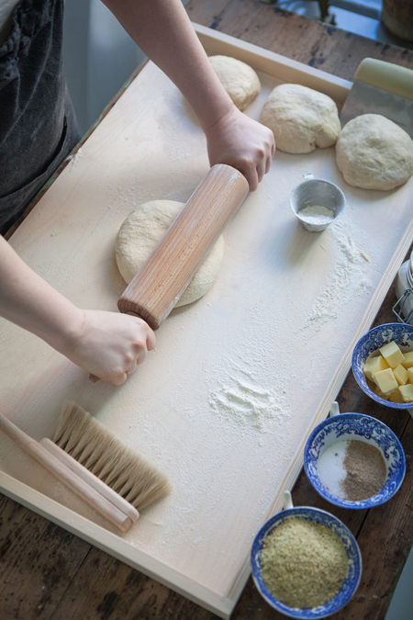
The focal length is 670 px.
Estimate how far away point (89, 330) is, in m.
0.800
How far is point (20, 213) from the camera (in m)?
1.019
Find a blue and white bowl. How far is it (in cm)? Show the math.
Pixel: (359, 434)
Edges: (308, 438), (405, 472)
Span in the image = √((405 − 308)² + (472 − 438)²) = 103 px
Real span ≈ 11.9 cm
Distance from the camera = focal length × real span / span in the image = 670 × 11.9 / 103 = 77.4 cm
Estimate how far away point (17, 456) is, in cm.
82.3
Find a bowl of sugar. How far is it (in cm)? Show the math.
Pixel: (354, 460)
Edges: (311, 434), (398, 488)
Span in the image = √((398 − 311)² + (488 − 434)²) = 102 px
Real span ≈ 11.9 cm
Distance from the camera = focal length × real span / span in the image = 670 × 11.9 / 102 = 78.2 cm
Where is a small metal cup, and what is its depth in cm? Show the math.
Pixel: (317, 199)
Edges: (290, 199), (345, 203)
Span in the image = √((345 − 290)² + (203 − 199)²) = 55 px
Real span ≈ 8.0 cm
Distance from the camera = focal length × real span / span in the image = 670 × 8.0 / 55 = 97.5 cm
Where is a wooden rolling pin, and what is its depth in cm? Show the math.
Pixel: (185, 246)
Edges: (138, 314), (235, 169)
Span in the image = √((235 − 138)² + (314 − 169)²) = 174 px
Real span ≈ 22.8 cm
Distance from the camera = focal length × real span / span in the image = 670 × 22.8 / 174 = 87.8 cm
